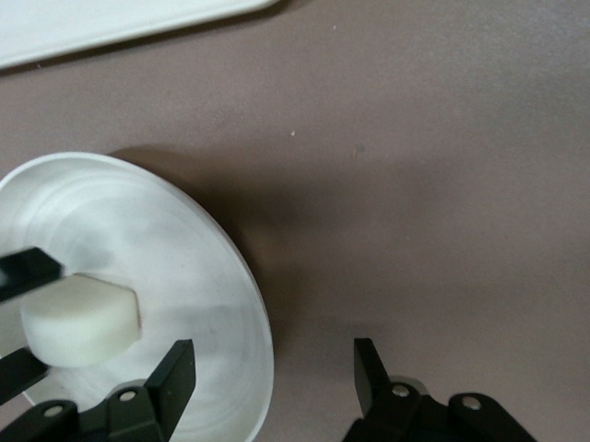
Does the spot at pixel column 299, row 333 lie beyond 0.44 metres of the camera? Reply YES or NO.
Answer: NO
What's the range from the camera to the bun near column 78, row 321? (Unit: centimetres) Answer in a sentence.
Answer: In camera coordinates, the bun near column 78, row 321 has a depth of 18.3 centimetres.
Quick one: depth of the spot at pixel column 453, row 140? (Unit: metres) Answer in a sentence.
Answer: The distance between the lens and the spot at pixel column 453, row 140 is 0.142 metres.
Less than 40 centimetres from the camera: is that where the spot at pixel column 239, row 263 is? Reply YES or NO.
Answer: YES
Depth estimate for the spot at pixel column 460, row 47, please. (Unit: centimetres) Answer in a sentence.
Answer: Along the camera's viewing axis, the spot at pixel column 460, row 47 is 13.3 centimetres out.
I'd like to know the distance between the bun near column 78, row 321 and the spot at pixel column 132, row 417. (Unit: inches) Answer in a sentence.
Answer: Measured in 3D, the distance from the bun near column 78, row 321 to the spot at pixel column 132, row 417 is 4.3 inches.
